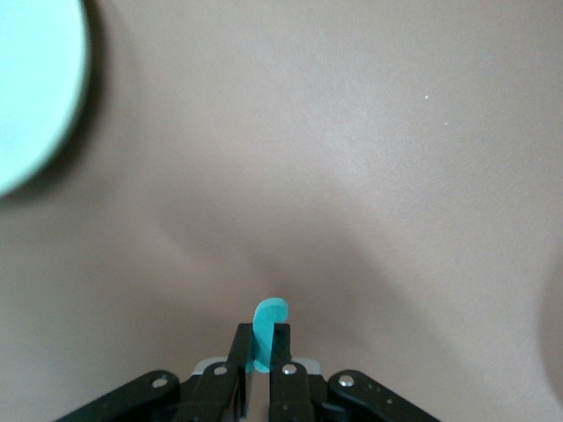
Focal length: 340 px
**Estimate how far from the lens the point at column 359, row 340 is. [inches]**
9

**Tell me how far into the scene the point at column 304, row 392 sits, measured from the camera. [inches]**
4

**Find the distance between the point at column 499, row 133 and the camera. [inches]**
8

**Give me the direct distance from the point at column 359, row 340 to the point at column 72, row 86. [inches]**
9

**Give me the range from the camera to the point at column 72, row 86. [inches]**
8

